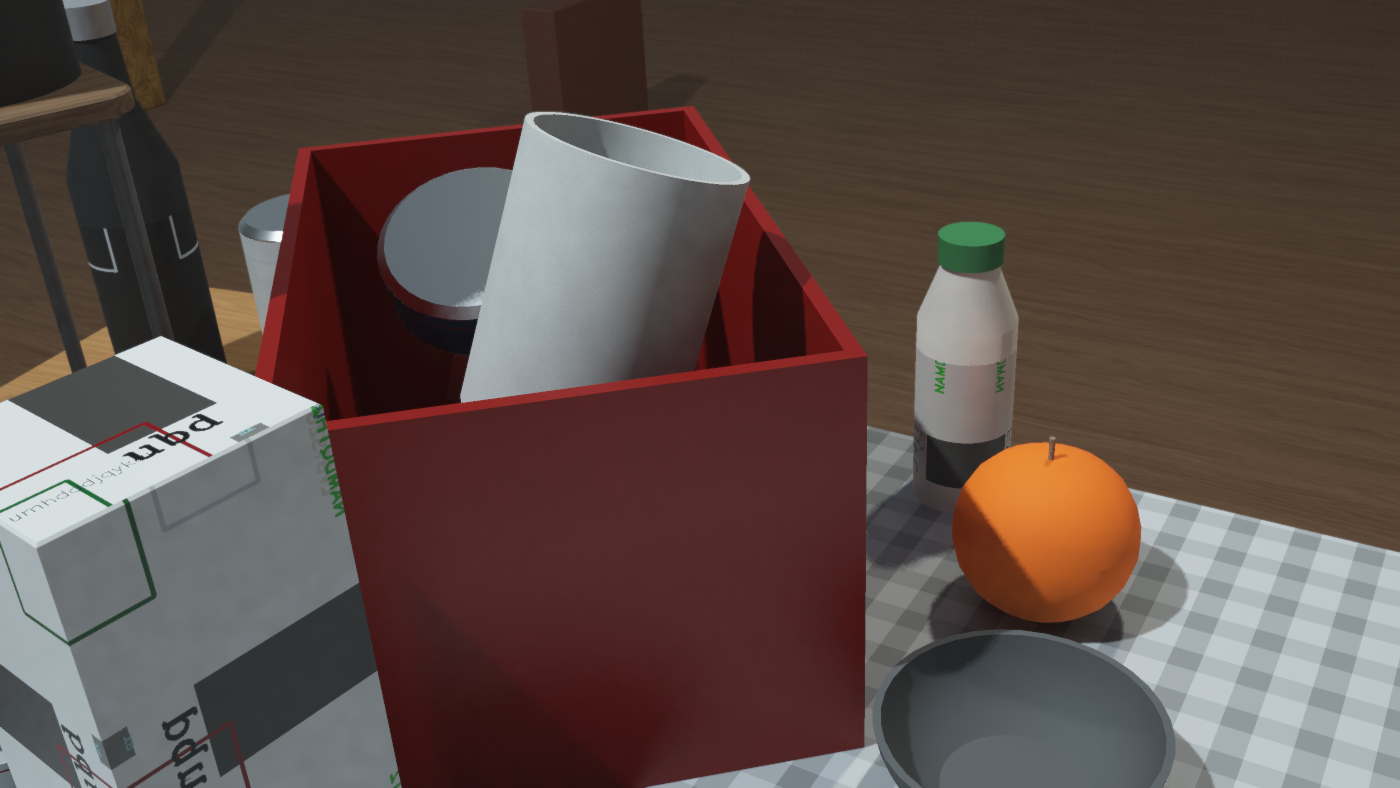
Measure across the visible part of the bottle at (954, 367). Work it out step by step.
Real size ≈ 4.6 cm
Edge pixels: (916, 366), (1015, 369)
Size in the image = √((1015 − 916)² + (369 − 366)²) = 99 px
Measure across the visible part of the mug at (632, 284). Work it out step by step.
Real size ≈ 8.0 cm
Edge pixels: (494, 252), (713, 303)
Size in the image = √((713 − 494)² + (303 − 252)²) = 225 px
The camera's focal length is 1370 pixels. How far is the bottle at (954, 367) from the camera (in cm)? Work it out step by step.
Distance = focal length × real size / size in the image = 1370 × 4.6 / 99 = 63.7 cm
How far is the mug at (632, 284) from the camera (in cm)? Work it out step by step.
Distance = focal length × real size / size in the image = 1370 × 8.0 / 225 = 48.7 cm
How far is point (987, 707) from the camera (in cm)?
53.3
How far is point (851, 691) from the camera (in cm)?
51.8
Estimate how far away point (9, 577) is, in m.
0.317
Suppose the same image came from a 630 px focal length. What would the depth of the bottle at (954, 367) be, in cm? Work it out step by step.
Distance = focal length × real size / size in the image = 630 × 4.6 / 99 = 29.3 cm
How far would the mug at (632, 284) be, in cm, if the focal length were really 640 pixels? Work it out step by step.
Distance = focal length × real size / size in the image = 640 × 8.0 / 225 = 22.8 cm
